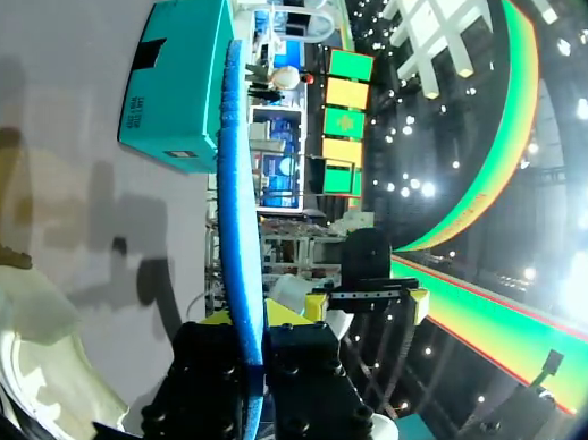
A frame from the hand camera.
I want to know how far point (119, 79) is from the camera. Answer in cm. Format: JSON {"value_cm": 23.7}
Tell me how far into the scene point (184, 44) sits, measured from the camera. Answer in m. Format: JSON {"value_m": 0.268}
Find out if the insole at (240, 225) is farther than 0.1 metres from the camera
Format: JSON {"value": false}
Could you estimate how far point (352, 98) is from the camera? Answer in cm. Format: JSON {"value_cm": 571.0}
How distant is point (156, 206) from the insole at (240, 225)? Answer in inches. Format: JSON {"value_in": 18.2}
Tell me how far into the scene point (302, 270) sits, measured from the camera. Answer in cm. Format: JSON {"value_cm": 245.6}
